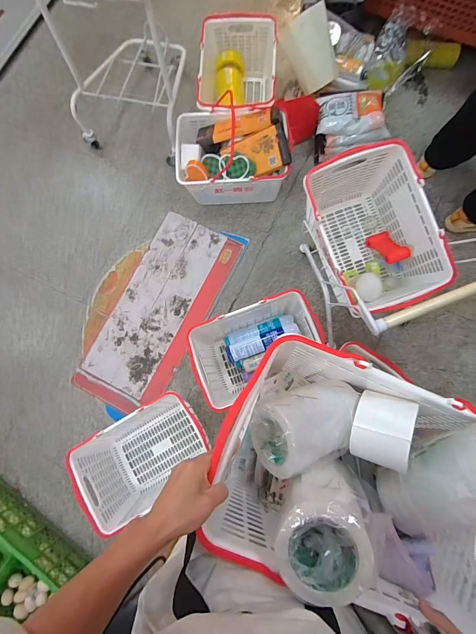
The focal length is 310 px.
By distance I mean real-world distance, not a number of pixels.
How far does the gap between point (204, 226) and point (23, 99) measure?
1.058 meters

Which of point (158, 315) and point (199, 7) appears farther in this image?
point (199, 7)

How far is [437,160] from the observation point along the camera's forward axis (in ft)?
4.123

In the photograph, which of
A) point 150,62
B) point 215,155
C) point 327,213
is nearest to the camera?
point 327,213

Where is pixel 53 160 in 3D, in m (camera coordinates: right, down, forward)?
(-0.847, -0.720, 1.500)

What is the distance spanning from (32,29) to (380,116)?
167.9 cm

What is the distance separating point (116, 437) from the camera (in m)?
1.255

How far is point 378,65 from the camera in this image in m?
1.296

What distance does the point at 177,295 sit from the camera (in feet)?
4.528

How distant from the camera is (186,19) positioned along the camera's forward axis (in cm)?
153.7

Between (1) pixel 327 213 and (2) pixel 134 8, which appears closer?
(1) pixel 327 213

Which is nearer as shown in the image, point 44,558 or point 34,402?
point 44,558

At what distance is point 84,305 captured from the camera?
1.404 metres

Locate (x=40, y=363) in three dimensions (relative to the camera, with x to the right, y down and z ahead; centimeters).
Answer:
(-83.1, 19.7, 135.7)

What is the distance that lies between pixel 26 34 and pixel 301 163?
1450 millimetres

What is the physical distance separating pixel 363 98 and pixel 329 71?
6.91 inches

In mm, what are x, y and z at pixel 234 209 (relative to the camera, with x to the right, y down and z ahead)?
(-13, -476, 1400)

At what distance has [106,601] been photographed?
307 mm

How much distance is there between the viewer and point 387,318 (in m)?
0.687

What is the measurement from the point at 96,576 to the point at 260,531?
0.236 meters

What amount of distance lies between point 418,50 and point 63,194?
1.649 metres

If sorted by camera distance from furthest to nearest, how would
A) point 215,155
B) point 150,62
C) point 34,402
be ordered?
point 150,62 > point 34,402 > point 215,155

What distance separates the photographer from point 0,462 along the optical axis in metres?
1.285
